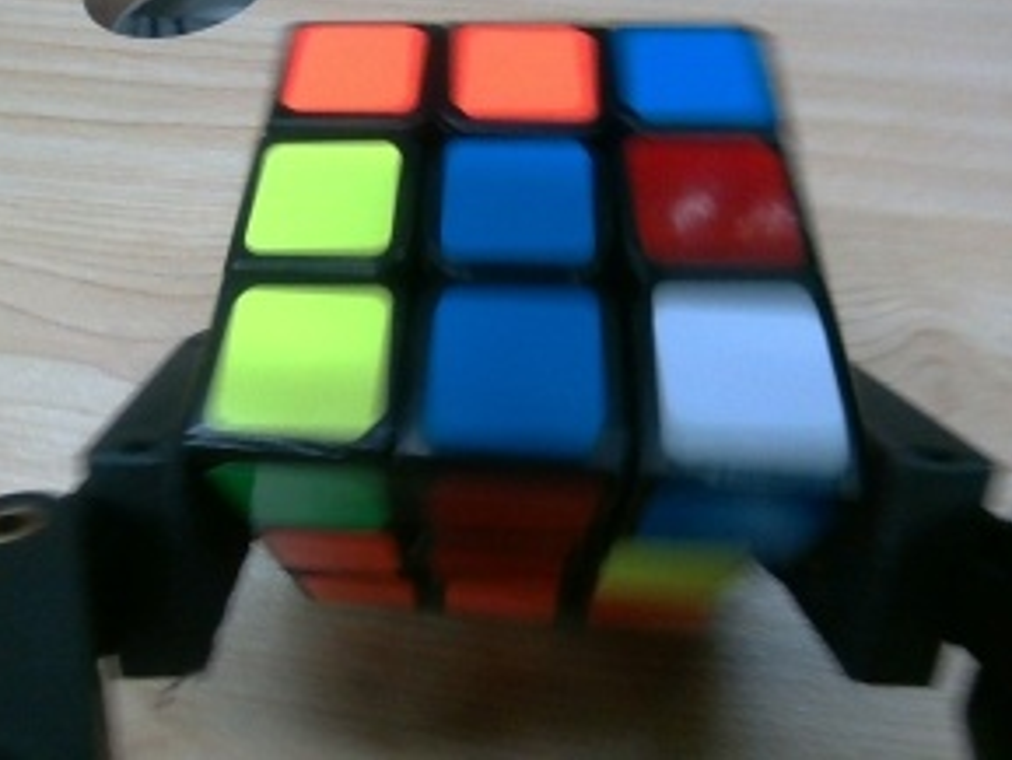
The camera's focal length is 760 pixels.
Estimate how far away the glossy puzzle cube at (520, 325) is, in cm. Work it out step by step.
Physical span ≈ 5.5 cm
Endpoints: (215, 325), (835, 325)
Span in the image = 835 − 215 = 620 px
Distance from the camera = focal length × physical span ÷ span in the image = 760 × 5.5 ÷ 620 = 6.7 cm
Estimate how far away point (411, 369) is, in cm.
6.5
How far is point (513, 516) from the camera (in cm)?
6.7
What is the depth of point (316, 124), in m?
0.081
